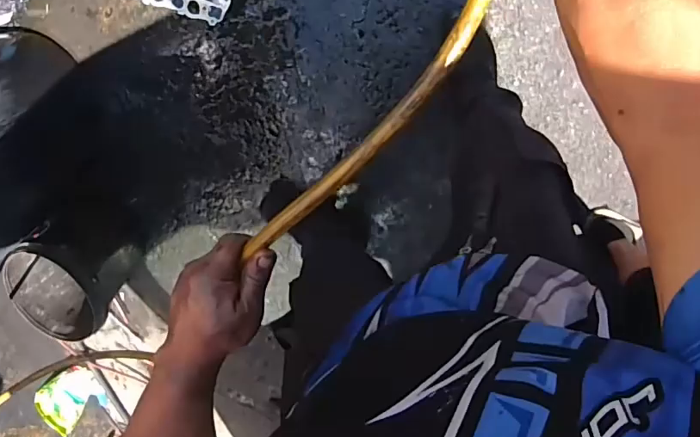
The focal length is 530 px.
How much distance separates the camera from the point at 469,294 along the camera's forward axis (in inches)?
20.82

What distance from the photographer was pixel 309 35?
1187mm

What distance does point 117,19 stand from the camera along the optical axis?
123.8 cm

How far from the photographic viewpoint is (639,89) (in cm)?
26.5

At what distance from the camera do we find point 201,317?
44.5cm

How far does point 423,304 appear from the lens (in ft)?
1.813

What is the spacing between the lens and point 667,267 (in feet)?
0.768

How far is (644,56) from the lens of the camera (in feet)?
0.838

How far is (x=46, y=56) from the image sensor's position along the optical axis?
1.262m
